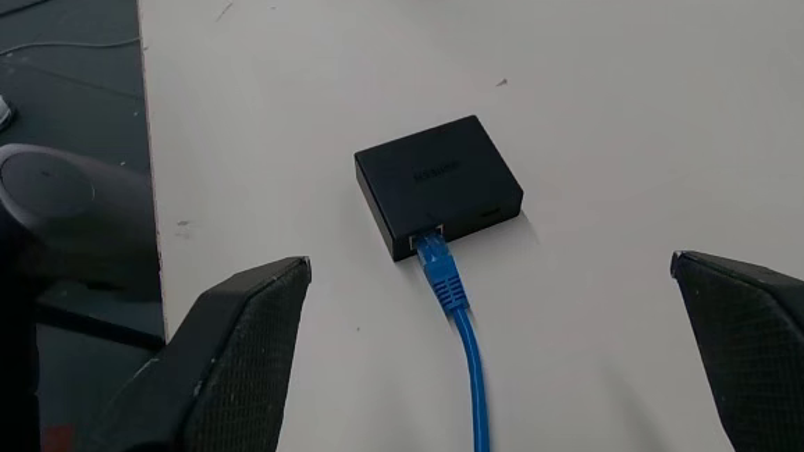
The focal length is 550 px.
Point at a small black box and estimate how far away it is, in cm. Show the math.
Position in the image: (443, 177)
Endpoints: (371, 208), (503, 159)
Size in the image = sqrt((503 - 371)**2 + (208 - 159)**2) = 141 px
Actual size ~ 5.4 cm
Depth = focal length * actual size / size in the image = 550 * 5.4 / 141 = 21.1 cm
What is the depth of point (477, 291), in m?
0.204
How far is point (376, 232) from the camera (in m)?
0.218
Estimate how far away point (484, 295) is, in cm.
20.3
